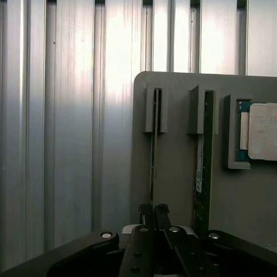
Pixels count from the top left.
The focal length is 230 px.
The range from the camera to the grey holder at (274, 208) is 185 millimeters.
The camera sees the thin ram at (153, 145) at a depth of 171 millimeters.
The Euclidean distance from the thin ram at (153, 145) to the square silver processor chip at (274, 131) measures 93 millimeters.
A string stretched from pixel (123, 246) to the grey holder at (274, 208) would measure 146 millimeters.
